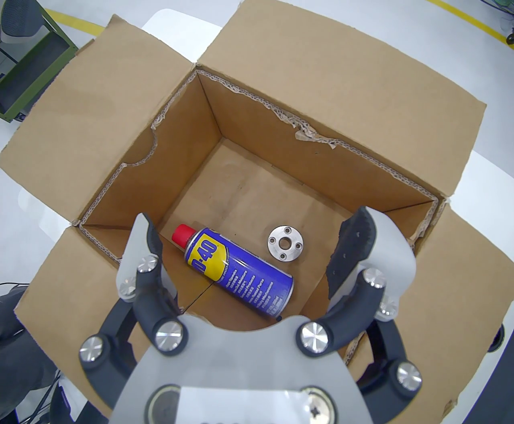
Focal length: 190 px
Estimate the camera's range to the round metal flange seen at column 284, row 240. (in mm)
Approximately 322 mm
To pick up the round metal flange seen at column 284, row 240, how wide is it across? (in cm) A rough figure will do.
Approximately 6 cm
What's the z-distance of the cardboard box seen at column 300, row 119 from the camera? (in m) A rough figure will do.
Approximately 0.21 m
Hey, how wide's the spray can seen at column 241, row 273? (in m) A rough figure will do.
Approximately 0.06 m
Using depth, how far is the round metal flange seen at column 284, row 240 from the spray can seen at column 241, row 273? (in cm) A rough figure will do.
Approximately 10 cm
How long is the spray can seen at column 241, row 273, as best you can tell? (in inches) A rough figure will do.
Approximately 8 in
